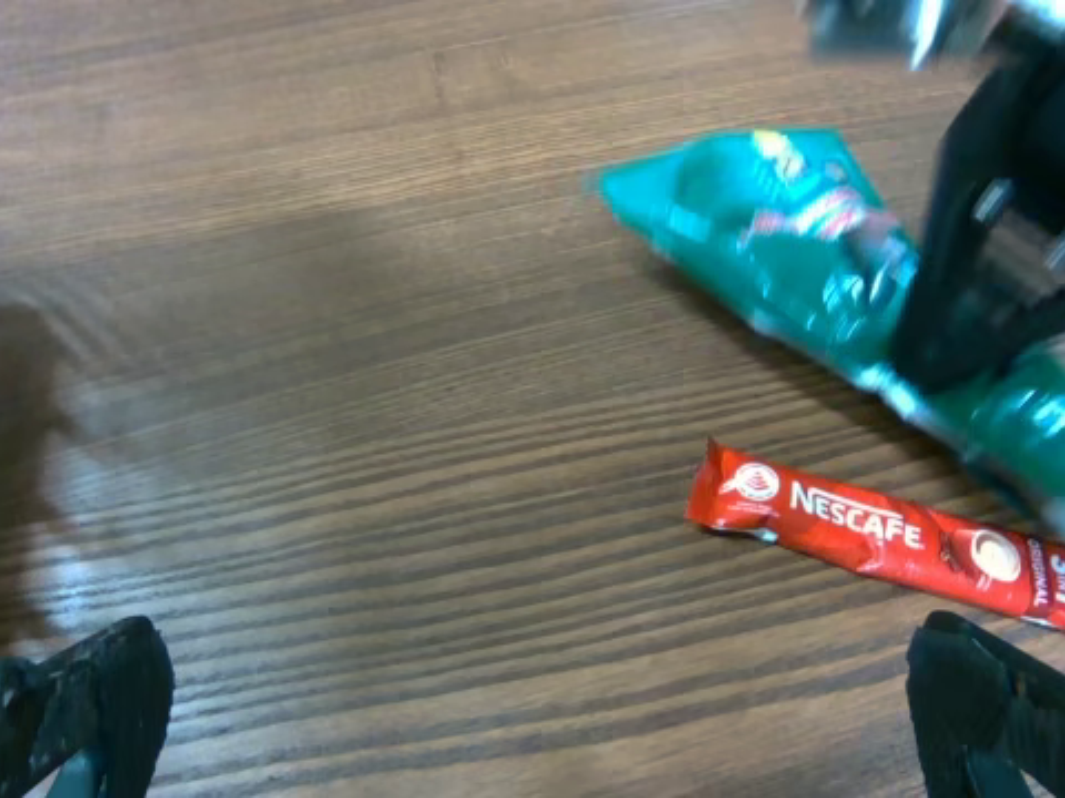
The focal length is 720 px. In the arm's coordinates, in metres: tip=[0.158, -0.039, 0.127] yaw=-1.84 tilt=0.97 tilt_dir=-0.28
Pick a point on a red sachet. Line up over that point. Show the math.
Red sachet: at (904, 544)
Spot straight below the gripper: (529, 738)
Offset right in the image ≈ 0.125 m
Offset up in the image ≈ 0.061 m
Image right, in the arm's axes = (cos(yaw), sin(yaw)) = (cos(-1.84), sin(-1.84)) = (-0.266, -0.964)
Image up, in the arm's axes = (-sin(yaw), cos(yaw)) = (0.964, -0.266)
Move = offset right · image right + offset up · image up = 0.125 · (-0.266, -0.964) + 0.061 · (0.964, -0.266) = (0.026, -0.137) m
New position = tip + move = (0.158, -0.039) + (0.026, -0.137) = (0.184, -0.176) m
Distance to move = √(0.026² + (-0.137)²) = 0.139 m
Lined up before moving (within 0.02 m)? 0.139 ≥ 0.02, so no
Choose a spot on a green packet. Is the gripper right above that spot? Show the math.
Green packet: at (751, 207)
Spot straight below the gripper: (529, 738)
Offset right in the image ≈ 0.081 m
Offset up in the image ≈ 0.184 m
Image right, in the arm's axes = (cos(yaw), sin(yaw)) = (cos(-1.84), sin(-1.84)) = (-0.266, -0.964)
Image up, in the arm's axes = (-sin(yaw), cos(yaw)) = (0.964, -0.266)
Move = offset right · image right + offset up · image up = 0.081 · (-0.266, -0.964) + 0.184 · (0.964, -0.266) = (0.156, -0.127) m
New position = tip + move = (0.158, -0.039) + (0.156, -0.127) = (0.314, -0.166) m
Distance to move = √(0.156² + (-0.127)²) = 0.201 m
Lined up (within 0.02 m)? 0.201 ≥ 0.02, so no
